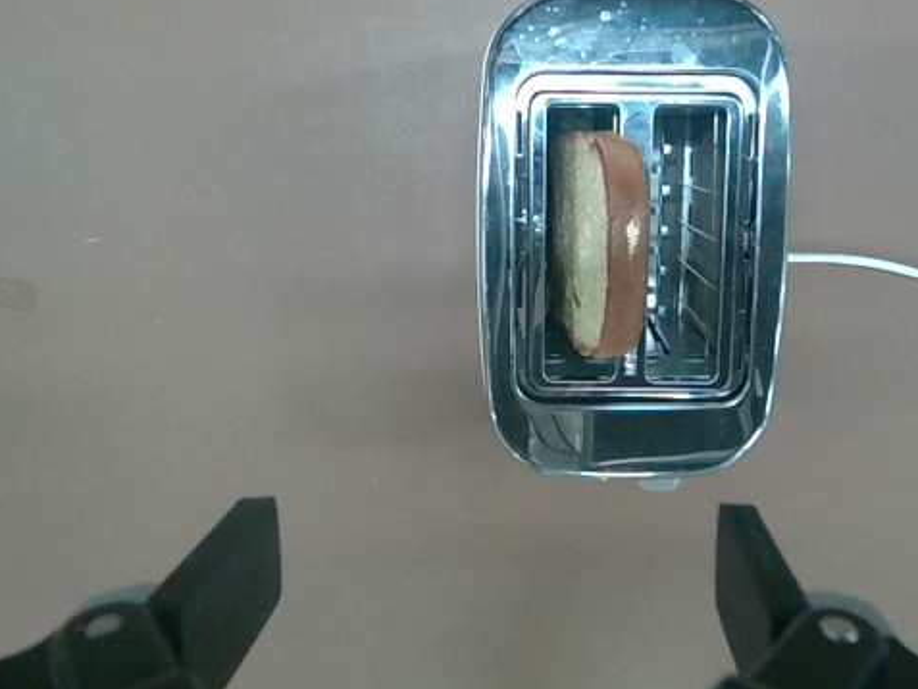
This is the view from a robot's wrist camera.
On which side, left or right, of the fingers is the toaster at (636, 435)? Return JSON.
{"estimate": "right"}
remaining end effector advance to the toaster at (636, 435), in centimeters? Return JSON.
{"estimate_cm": 21.1}
